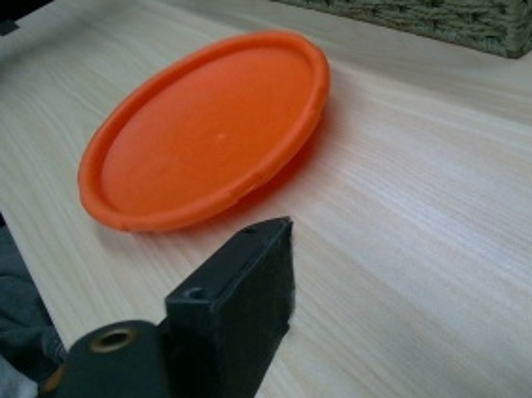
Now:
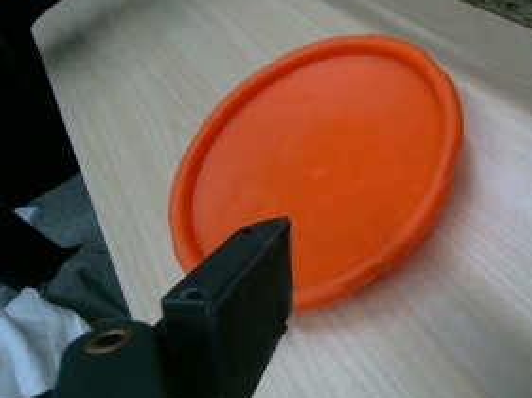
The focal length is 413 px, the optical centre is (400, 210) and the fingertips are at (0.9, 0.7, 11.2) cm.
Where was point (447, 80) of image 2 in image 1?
[319, 52]
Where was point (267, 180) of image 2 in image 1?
[173, 149]
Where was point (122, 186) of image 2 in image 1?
[27, 178]
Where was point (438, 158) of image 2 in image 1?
[308, 99]
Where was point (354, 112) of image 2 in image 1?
[249, 91]
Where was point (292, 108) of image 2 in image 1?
[195, 95]
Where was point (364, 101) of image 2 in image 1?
[257, 81]
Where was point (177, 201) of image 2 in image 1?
[85, 172]
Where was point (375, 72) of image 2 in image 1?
[266, 60]
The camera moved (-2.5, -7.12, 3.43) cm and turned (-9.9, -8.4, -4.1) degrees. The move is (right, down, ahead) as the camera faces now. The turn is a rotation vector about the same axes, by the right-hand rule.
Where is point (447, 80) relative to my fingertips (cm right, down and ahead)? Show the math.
In image 1: (319, 52)
Lens distortion: small
Corrected for the turn = (319, 52) rotated by (9.9, 8.4, 4.1) degrees = (391, -37)
Disparity in y = -37 - 80 = -117 px
Pixels from centre = -37 - 210 = -247 px
Depth = (focal length * move down - pixels from centre * move ahead) / disparity = (413 * (-7.12) - (-247) * 3.43) / (-117) = (-2940.56 - (-847.21)) / (-117) = -2093.35 / (-117) = 17.9 cm
Right of the camera = (x - centre x) * depth / focal length = (447 - 400) * 17.9 / 413 = 2.0 cm
Down from the camera = (y - centre y) * depth / focal length = (80 - 210) * 17.9 / 413 = -5.6 cm
Offset = (right, down, depth) - fingertips = (2.0, -5.6, 17.9) - (0.9, 0.7, 11.2) = (1.1, -6.3, 6.7) cm
If I closed now, would that point be between the fingertips? no
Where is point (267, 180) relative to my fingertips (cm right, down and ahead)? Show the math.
In image 1: (173, 149)
Lens distortion: small
Corrected for the turn = (173, 149) rotated by (9.9, 8.4, 4.1) degrees = (246, 66)
Disparity in y = 66 - 180 = -114 px
Pixels from centre = 66 - 210 = -144 px
Depth = (focal length * move down - pixels from centre * move ahead) / disparity = (413 * (-7.12) - (-144) * 3.43) / (-114) = (-2940.56 - (-493.92)) / (-114) = -2446.64 / (-114) = 21.5 cm
Right of the camera = (x - centre x) * depth / focal length = (267 - 400) * 21.5 / 413 = -6.9 cm
Down from the camera = (y - centre y) * depth / focal length = (180 - 210) * 21.5 / 413 = -1.6 cm
Offset = (right, down, depth) - fingertips = (-6.9, -1.6, 21.5) - (0.9, 0.7, 11.2) = (-7.8, -2.3, 10.3) cm
If I closed now, would that point be between the fingertips? no
